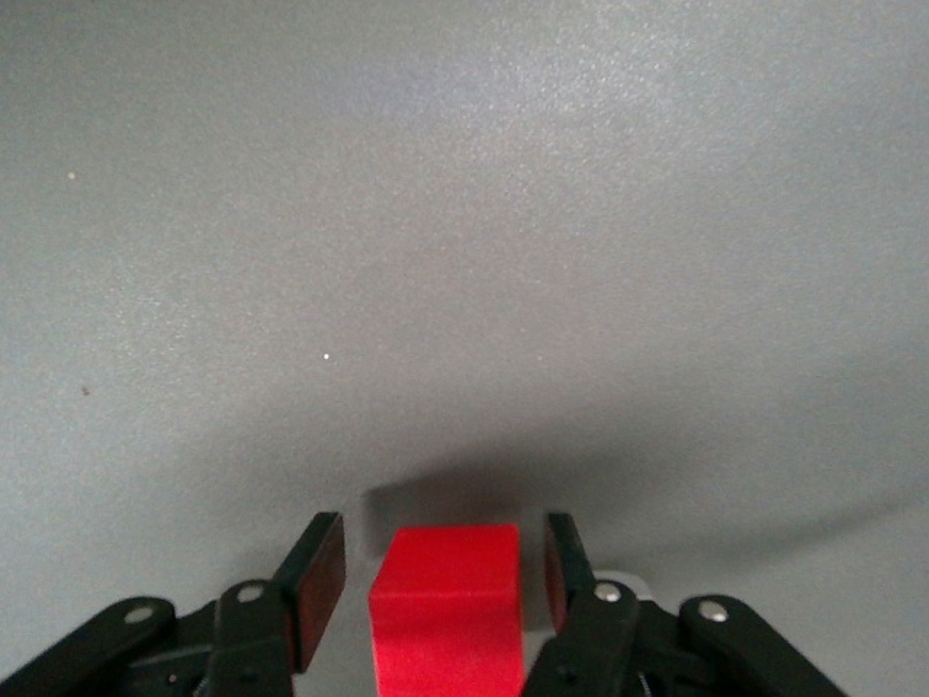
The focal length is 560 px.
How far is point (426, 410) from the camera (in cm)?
15.9
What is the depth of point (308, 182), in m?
0.154
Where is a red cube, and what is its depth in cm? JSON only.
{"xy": [446, 612], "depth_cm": 12.0}
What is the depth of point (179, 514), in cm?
16.7
